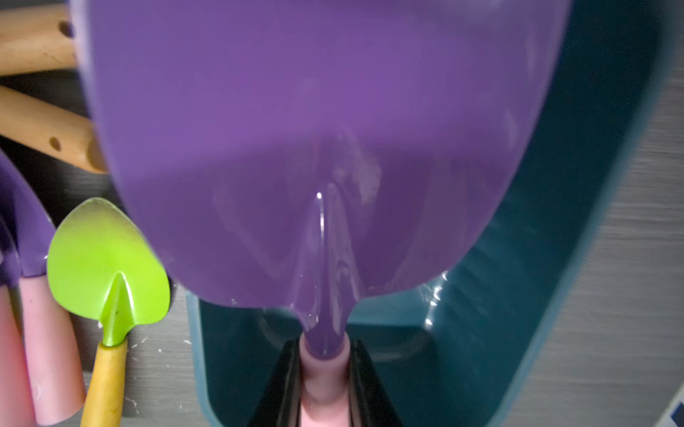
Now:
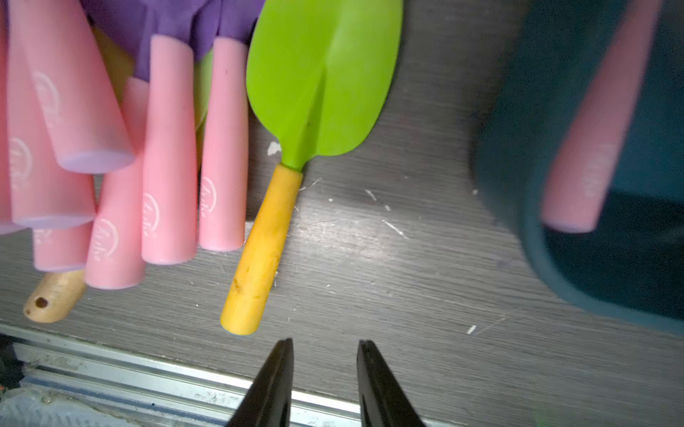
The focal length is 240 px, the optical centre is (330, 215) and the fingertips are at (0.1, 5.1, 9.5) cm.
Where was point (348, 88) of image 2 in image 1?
[142, 285]
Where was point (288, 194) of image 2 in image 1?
[113, 364]
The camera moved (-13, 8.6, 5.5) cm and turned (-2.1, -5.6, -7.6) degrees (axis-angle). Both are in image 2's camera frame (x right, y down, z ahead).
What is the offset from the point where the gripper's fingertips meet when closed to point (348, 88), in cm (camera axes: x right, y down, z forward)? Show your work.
Same point in image 1: (142, 285)
Lens distortion: small
Corrected for the turn = (142, 285) rotated by (2.1, 5.6, 7.6) degrees = (172, 249)
Disparity in x = 172 - 348 = -176 px
Pixels from centre = 172 - 330 = -158 px
Depth = (focal length * move right - pixels from centre * move ahead) / disparity = (240 * (-13) - (-158) * 5.5) / (-176) = (-3120 - (-869)) / (-176) = -2251 / (-176) = 12.8 cm
Right of the camera ≈ 1.0 cm
Down from the camera ≈ -6.3 cm
From the fingertips = (right, down, depth) - fingertips = (1.0, -6.3, 12.8) - (0.1, 5.1, 9.5) = (0.9, -11.4, 3.3) cm
Between the fingers? no
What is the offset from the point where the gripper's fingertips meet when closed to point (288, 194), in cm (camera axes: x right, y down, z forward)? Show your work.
Same point in image 1: (113, 364)
Lens distortion: small
Corrected for the turn = (113, 364) rotated by (2.1, 5.6, 7.6) degrees = (141, 316)
Disparity in x = 141 - 288 = -147 px
Pixels from centre = 141 - 330 = -189 px
Depth = (focal length * move right - pixels from centre * move ahead) / disparity = (240 * (-13) - (-189) * 5.5) / (-147) = (-3120 - (-1039.5)) / (-147) = -2080.5 / (-147) = 14.2 cm
Right of the camera = (x - centre x) * depth / focal length = (288 - 330) * 14.2 / 240 = -2.5 cm
Down from the camera = (y - centre y) * depth / focal length = (194 - 215) * 14.2 / 240 = -1.2 cm
From the fingertips = (right, down, depth) - fingertips = (-2.5, -1.2, 14.2) - (0.1, 5.1, 9.5) = (-2.6, -6.3, 4.7) cm
Between the fingers? no
